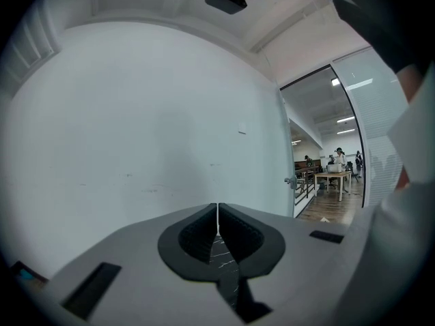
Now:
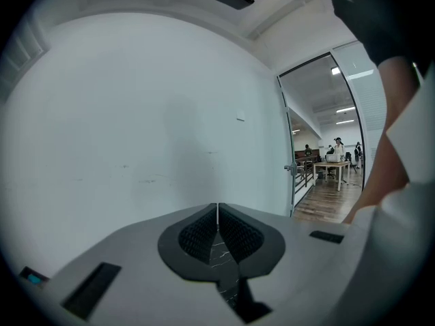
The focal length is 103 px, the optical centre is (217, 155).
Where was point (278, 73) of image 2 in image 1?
[280, 86]
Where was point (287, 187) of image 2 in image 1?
[287, 200]
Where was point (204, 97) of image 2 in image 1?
[207, 110]
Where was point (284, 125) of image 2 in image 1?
[285, 137]
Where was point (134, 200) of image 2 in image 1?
[135, 208]
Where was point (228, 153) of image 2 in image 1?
[229, 166]
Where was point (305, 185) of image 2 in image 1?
[306, 196]
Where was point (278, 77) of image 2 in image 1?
[280, 90]
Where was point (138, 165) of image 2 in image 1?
[141, 174]
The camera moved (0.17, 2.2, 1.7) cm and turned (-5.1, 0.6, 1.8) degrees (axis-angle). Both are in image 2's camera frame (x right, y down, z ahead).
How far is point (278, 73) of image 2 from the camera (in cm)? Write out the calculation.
In image 1: (280, 86)
Lens distortion: too large to triangulate
Estimated depth ≈ 124.8 cm
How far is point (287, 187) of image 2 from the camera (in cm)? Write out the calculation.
In image 1: (287, 200)
Lens distortion: too large to triangulate
Estimated depth ≈ 126.0 cm
